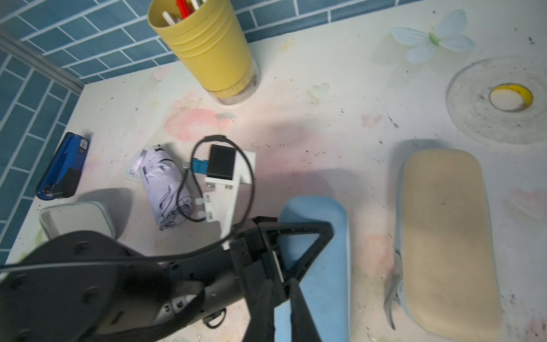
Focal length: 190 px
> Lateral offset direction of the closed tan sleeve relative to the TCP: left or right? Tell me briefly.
Confirmed: right.
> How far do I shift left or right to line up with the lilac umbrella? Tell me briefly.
Roughly 19.2 centimetres to the left.
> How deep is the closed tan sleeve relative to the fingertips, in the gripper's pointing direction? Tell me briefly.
The closed tan sleeve is 8.8 centimetres ahead.
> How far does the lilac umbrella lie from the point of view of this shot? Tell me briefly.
It's roughly 33.0 centimetres from the lens.
